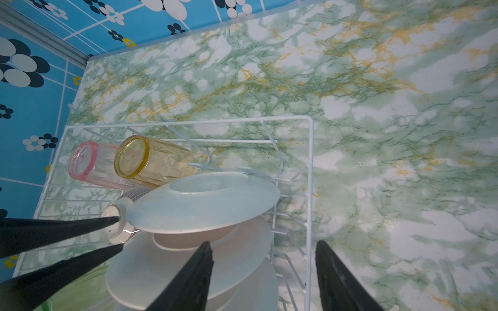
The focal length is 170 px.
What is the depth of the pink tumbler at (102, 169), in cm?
27.9
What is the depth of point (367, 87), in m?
0.28
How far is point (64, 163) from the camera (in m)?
0.50
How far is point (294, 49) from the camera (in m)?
0.34
